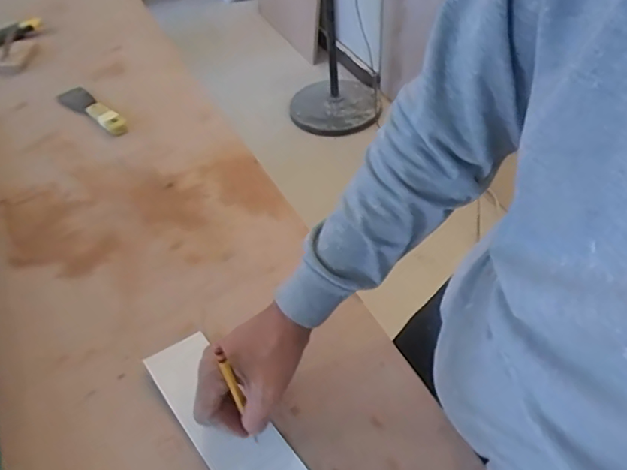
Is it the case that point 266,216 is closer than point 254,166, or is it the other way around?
point 266,216

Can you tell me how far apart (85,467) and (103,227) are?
34.5cm

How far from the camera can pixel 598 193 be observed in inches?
10.12

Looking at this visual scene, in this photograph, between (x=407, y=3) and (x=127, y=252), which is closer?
(x=127, y=252)

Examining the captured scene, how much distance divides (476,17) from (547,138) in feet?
0.402

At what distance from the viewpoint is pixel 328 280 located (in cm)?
45.0

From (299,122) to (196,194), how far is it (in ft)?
5.232

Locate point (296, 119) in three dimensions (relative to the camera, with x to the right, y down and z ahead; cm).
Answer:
(-7.7, -51.3, 229.6)

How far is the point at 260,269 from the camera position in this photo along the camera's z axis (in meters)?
0.662

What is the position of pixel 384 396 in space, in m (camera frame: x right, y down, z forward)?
(0.073, 0.168, 0.538)

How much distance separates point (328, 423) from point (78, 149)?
0.634 m

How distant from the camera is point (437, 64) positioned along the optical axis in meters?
0.391

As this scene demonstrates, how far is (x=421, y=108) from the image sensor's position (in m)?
0.395

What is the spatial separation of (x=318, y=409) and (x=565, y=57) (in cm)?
39.3

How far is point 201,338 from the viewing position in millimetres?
586

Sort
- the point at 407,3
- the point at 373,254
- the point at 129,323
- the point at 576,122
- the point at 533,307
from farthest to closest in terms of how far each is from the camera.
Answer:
the point at 407,3, the point at 129,323, the point at 373,254, the point at 533,307, the point at 576,122

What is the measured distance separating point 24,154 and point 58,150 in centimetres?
5.2

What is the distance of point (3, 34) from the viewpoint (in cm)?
112.4

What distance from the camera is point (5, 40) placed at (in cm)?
110.3

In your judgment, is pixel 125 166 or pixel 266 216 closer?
pixel 266 216

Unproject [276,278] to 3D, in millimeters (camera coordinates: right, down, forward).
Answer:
(-47, 56, 656)

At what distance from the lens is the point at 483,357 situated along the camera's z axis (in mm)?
422

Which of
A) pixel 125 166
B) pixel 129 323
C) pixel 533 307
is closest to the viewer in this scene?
pixel 533 307
